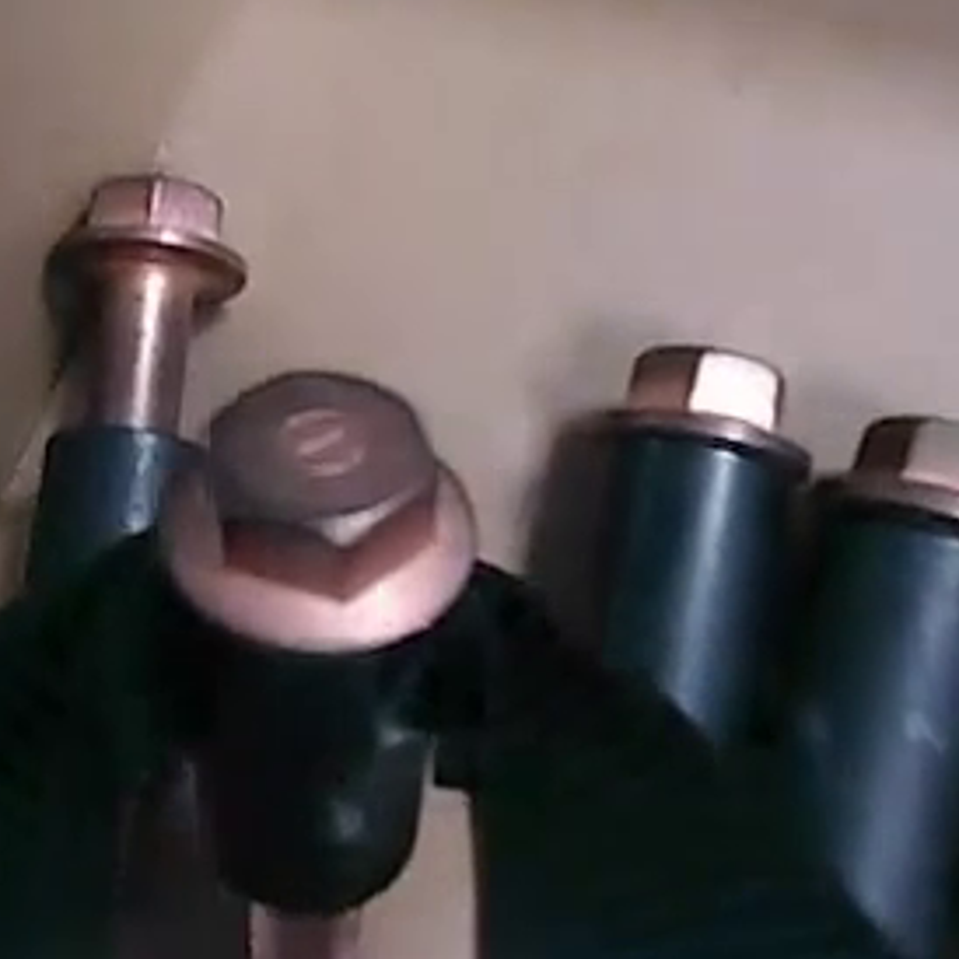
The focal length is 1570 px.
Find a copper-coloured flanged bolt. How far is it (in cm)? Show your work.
Location: (148, 260)
Opposite edges: (80, 419), (186, 183)
Span in the image = √((186 − 80)² + (419 − 183)²) = 259 px
Real span ≈ 2.7 cm
Distance = focal length × real span ÷ span in the image = 1570 × 2.7 ÷ 259 = 16.4 cm
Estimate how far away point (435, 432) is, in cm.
16.8
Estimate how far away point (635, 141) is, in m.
0.17
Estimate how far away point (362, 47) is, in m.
0.18
